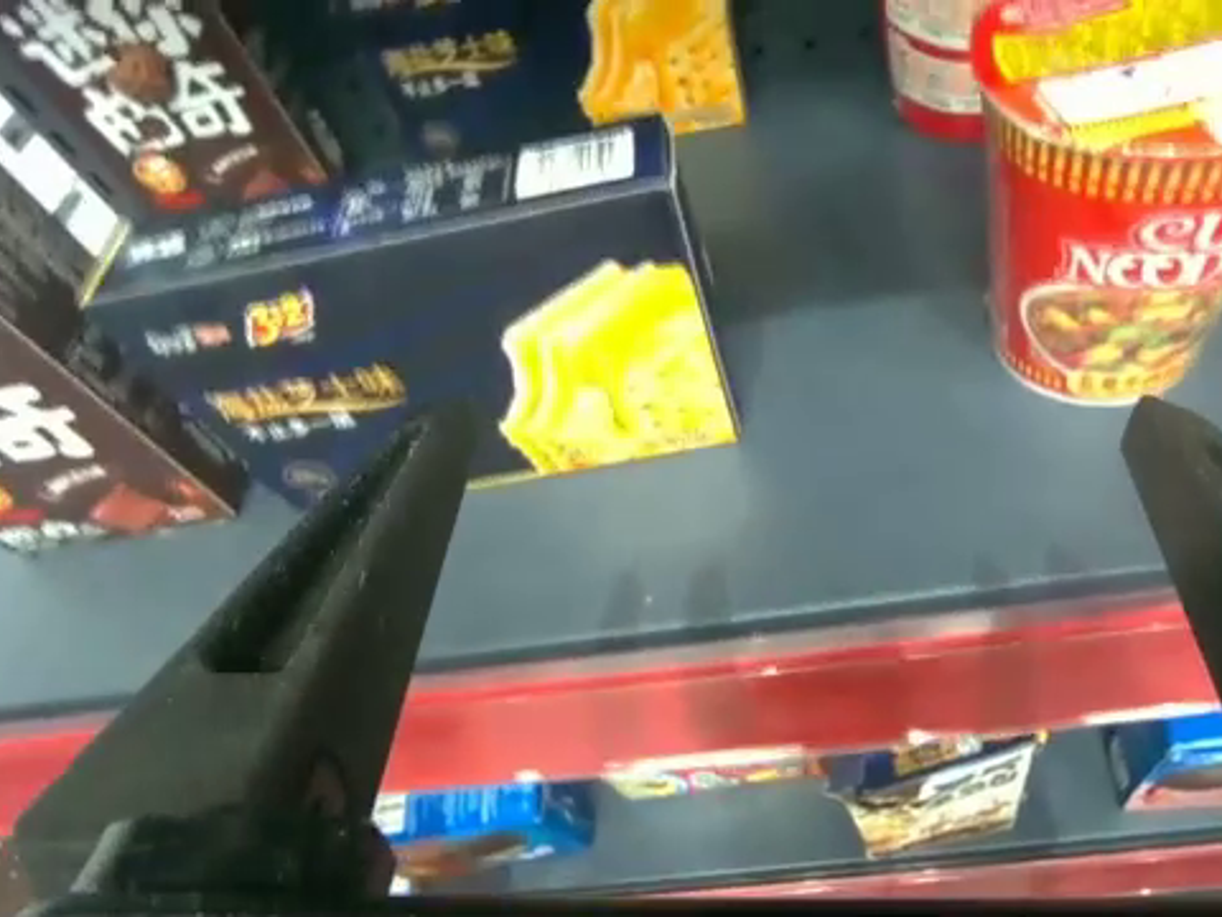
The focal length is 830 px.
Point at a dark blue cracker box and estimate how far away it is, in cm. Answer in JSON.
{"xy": [484, 278], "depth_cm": 21.8}
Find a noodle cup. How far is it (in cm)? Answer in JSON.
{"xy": [1169, 105], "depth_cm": 18.6}
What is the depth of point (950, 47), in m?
0.320
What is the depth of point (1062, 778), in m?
0.593
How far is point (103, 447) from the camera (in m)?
0.264
